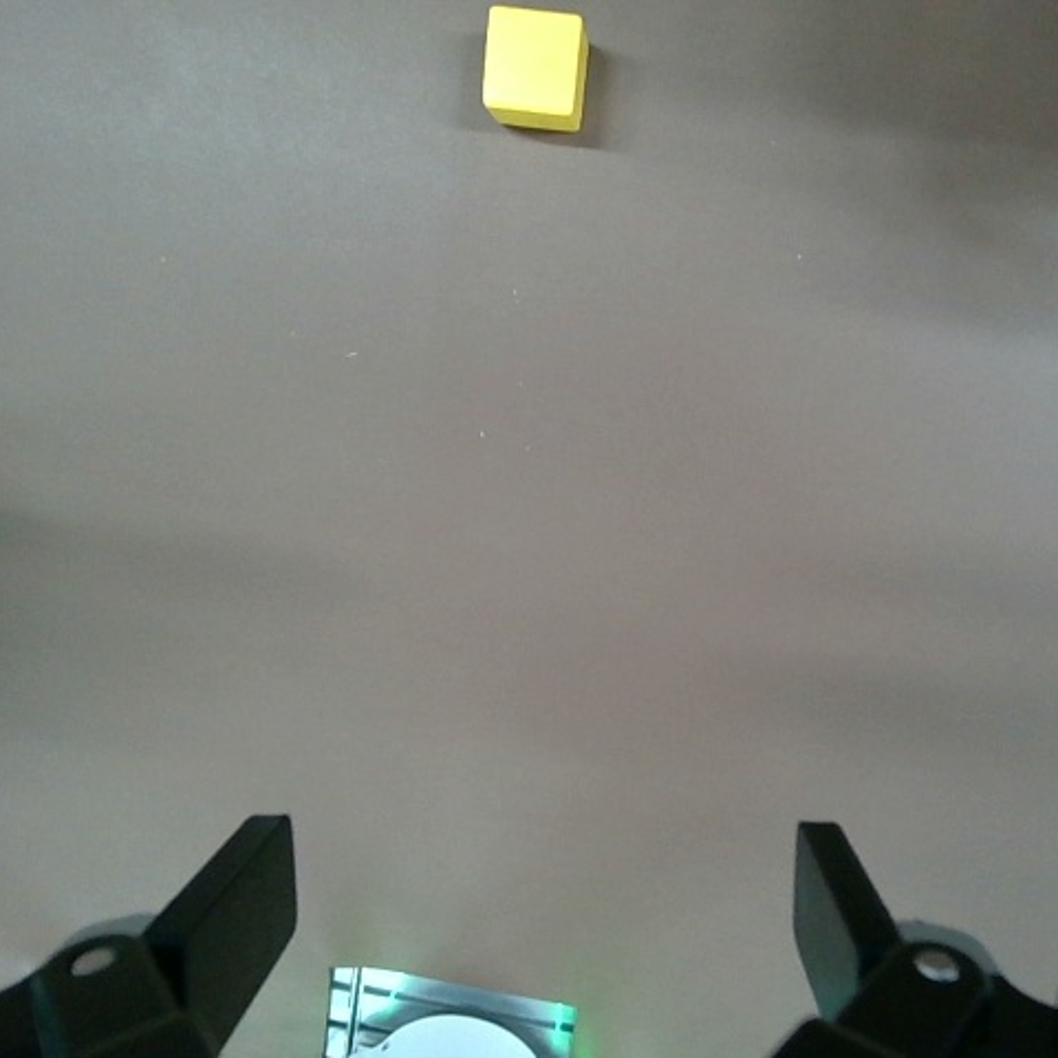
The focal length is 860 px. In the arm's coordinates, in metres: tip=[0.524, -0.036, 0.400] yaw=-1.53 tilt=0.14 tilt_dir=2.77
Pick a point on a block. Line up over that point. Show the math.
Block: pixel (538, 49)
Going straight down, the gripper lands at: (620, 475)
Error right in the image ≈ -0.040 m
Error up in the image ≈ 0.239 m
Image right, in the arm's axes = (cos(yaw), sin(yaw)) = (cos(-1.53), sin(-1.53)) = (0.041, -0.999)
Image up, in the arm's axes = (-sin(yaw), cos(yaw)) = (0.999, 0.041)
Move = error right * image right + error up * image up = -0.040 * (0.041, -0.999) + 0.239 * (0.999, 0.041) = (0.237, 0.050) m
New position = tip + move = (0.524, -0.036) + (0.237, 0.050) = (0.761, 0.014) m
Distance to move = sqrt(0.237^2 + 0.050^2) = 0.242 m
Lined up before moving (within 0.02 m)? 0.242 >= 0.02, so no
